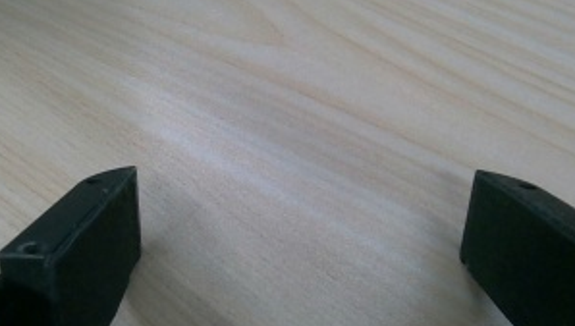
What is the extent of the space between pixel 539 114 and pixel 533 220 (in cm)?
7.1

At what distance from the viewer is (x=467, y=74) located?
13.5 centimetres

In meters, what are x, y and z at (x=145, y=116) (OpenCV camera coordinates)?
(-0.042, -0.014, 0.120)

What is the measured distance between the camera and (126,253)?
8.0cm

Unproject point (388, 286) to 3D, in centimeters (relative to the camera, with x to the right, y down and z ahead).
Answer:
(2.4, 2.9, 10.1)

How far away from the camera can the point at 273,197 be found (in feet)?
0.363

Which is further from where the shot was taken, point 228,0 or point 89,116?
point 228,0

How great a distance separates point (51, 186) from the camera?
0.354ft

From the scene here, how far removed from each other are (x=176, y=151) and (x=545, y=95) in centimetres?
11.2

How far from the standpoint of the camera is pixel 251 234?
10.5 centimetres

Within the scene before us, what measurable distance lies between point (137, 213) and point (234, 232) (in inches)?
1.07

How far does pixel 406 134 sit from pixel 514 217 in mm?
51

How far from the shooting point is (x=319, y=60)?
5.29 inches

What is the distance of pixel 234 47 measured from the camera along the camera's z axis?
13.5 centimetres

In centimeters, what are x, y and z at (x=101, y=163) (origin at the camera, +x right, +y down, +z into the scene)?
(-5.1, 0.0, 11.2)

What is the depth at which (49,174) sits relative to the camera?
10.9cm

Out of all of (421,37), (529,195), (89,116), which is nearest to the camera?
(529,195)

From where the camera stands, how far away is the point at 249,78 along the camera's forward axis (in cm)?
12.9

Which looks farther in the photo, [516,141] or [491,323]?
[516,141]

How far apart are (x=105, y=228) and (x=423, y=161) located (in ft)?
0.279

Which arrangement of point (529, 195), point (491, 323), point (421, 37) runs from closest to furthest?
point (529, 195), point (491, 323), point (421, 37)

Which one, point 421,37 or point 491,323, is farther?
point 421,37

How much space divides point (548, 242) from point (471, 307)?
0.039 metres
